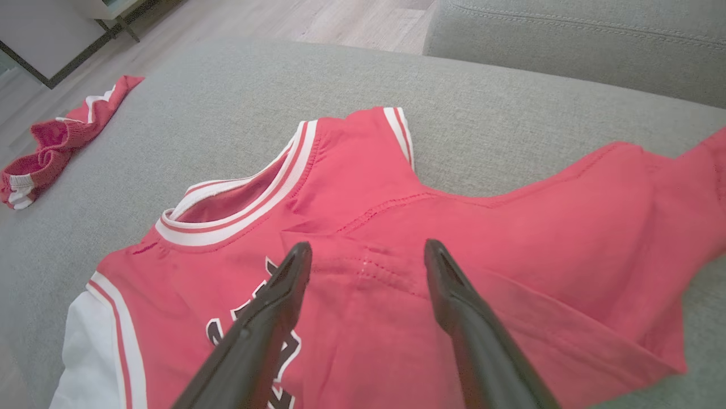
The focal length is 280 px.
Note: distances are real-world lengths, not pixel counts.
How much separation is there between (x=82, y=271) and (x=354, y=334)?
0.285 metres

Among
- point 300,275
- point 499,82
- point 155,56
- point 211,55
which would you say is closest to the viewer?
point 300,275

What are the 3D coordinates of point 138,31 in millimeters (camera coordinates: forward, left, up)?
(1550, 1300, 1132)

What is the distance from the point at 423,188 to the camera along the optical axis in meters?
0.180

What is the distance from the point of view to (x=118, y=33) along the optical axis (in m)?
1.621

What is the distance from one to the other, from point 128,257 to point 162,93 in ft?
0.899

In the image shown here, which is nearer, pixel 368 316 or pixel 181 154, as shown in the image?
pixel 368 316

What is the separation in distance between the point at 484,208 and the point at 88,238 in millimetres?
363

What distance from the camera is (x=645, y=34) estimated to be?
29.7 centimetres

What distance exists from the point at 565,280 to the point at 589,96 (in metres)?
0.193

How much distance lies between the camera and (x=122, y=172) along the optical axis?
30.3cm

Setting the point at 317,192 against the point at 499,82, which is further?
the point at 499,82

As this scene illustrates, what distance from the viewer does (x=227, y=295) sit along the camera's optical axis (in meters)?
0.182

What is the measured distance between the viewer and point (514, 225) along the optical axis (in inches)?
5.83

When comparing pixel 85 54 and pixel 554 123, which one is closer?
pixel 554 123

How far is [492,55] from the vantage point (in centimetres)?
39.1

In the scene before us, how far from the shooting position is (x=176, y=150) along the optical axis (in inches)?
11.52

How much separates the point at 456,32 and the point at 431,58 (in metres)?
0.158

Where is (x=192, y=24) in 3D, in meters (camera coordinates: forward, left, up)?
(1.402, 0.881, 1.045)

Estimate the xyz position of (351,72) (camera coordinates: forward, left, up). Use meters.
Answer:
(0.300, 0.013, 0.167)

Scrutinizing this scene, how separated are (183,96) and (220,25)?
1.333 meters

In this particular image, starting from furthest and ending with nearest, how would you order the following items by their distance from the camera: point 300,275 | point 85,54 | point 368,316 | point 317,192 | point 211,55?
point 85,54
point 211,55
point 317,192
point 368,316
point 300,275

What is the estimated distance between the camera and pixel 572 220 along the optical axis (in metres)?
0.140
